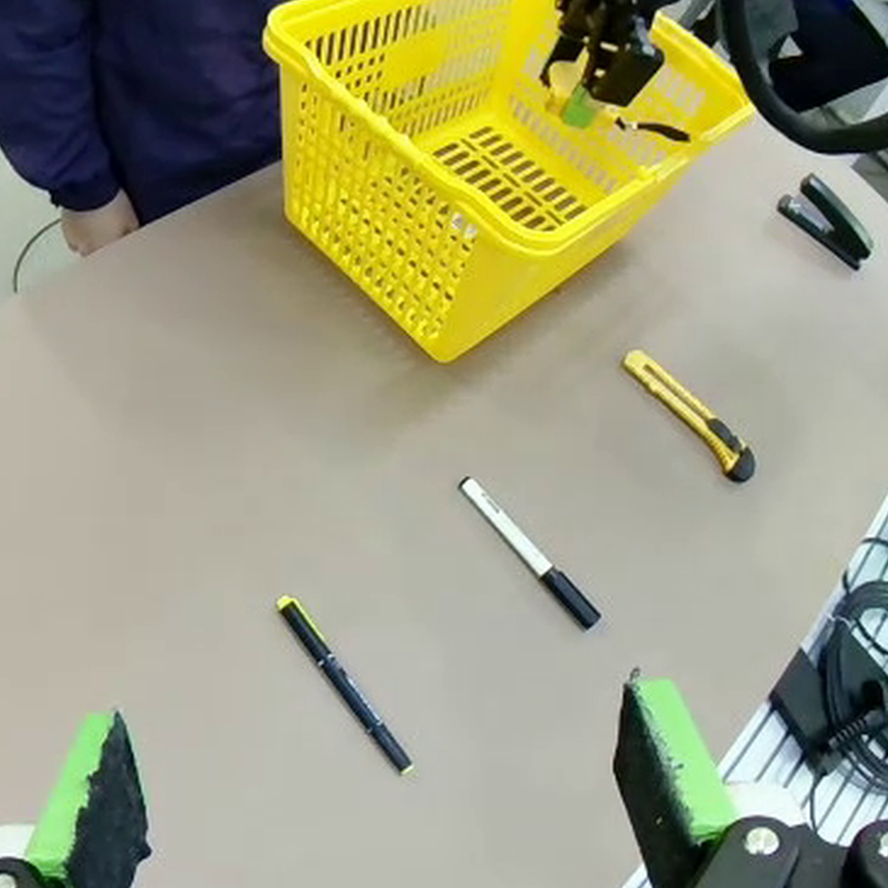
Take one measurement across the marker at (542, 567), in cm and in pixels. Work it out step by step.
Actual size ≈ 13.7 cm
Edge pixels: (463, 480), (594, 624)
Size in pixels = √((594 − 463)² + (624 − 480)²) = 195 px
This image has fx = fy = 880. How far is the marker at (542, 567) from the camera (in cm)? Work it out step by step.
Distance from the camera = focal length × actual size ÷ size in pixels = 880 × 13.7 ÷ 195 = 61.8 cm
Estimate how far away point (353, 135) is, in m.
0.547
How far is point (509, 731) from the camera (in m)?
0.538
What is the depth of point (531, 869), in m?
0.495
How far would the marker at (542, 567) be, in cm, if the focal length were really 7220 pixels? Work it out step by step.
Distance from the camera = focal length × actual size ÷ size in pixels = 7220 × 13.7 ÷ 195 = 507.3 cm
